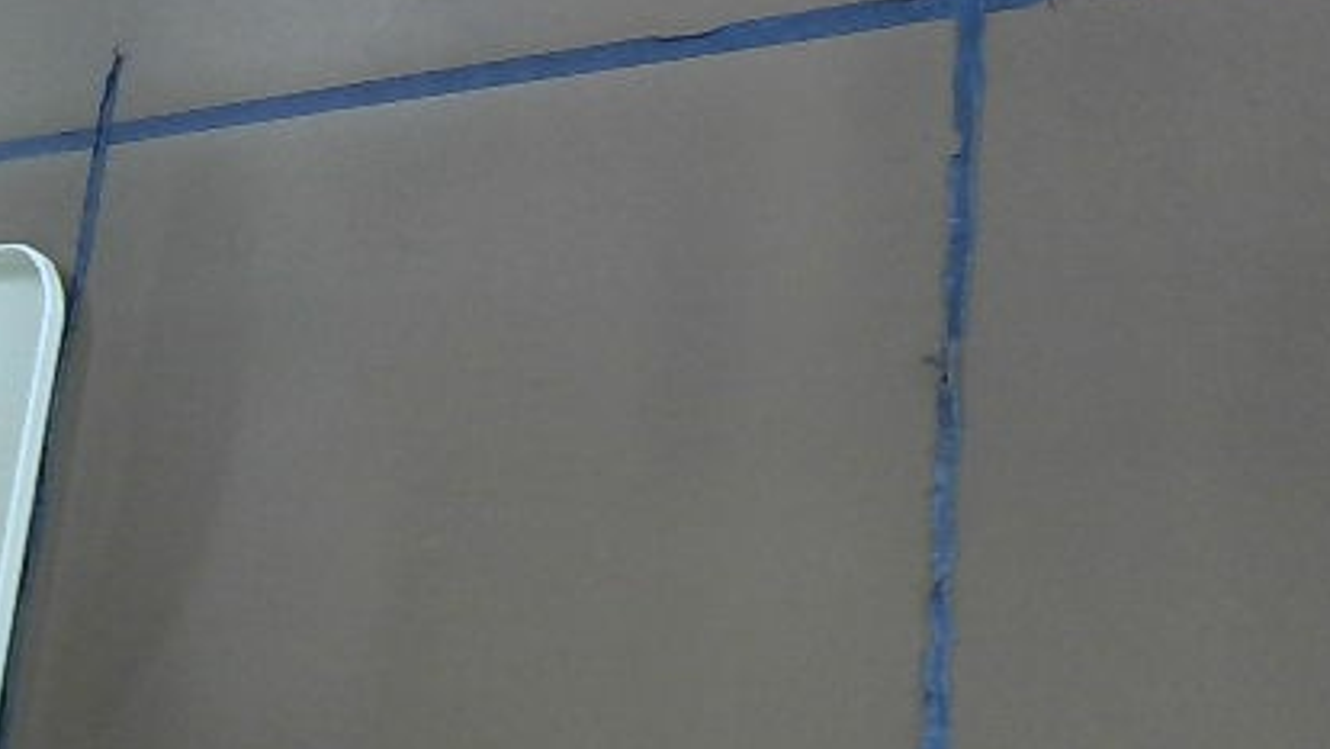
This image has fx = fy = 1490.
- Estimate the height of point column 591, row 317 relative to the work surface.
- 0.0 centimetres
